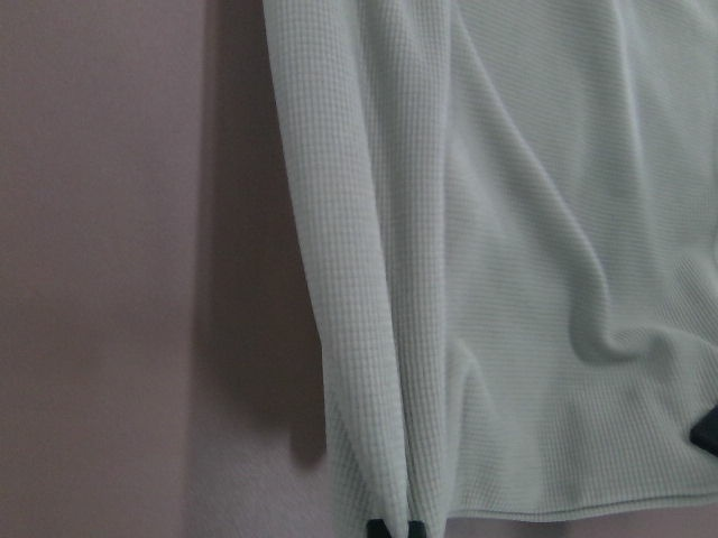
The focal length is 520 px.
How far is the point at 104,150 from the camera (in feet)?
0.594

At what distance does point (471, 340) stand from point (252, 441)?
0.105 m

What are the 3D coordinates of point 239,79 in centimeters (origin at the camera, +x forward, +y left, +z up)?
(20.0, 4.6, 7.4)

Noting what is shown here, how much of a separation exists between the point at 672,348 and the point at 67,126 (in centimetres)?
29.7

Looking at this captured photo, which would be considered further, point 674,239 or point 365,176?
point 674,239

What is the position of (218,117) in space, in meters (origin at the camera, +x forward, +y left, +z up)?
(0.197, 0.053, 0.059)

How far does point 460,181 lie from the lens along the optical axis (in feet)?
0.751

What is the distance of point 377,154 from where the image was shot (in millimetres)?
191

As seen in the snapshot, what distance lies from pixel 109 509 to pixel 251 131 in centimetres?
14.6

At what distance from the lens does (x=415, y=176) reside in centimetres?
18.8

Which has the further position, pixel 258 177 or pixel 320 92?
pixel 258 177

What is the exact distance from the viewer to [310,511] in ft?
0.695

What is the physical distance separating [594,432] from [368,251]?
17.1 cm

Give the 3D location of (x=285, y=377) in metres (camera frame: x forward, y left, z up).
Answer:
(0.208, 0.030, -0.042)

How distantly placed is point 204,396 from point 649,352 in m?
0.226

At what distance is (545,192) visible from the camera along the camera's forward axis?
25.1 cm

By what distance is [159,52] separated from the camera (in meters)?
0.188

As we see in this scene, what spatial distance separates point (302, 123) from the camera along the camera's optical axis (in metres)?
0.163

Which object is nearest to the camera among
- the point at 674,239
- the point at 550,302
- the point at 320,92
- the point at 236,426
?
the point at 320,92

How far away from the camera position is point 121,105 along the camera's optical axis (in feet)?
0.601

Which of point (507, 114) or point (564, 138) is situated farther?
point (564, 138)

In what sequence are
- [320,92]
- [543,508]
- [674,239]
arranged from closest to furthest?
1. [320,92]
2. [543,508]
3. [674,239]
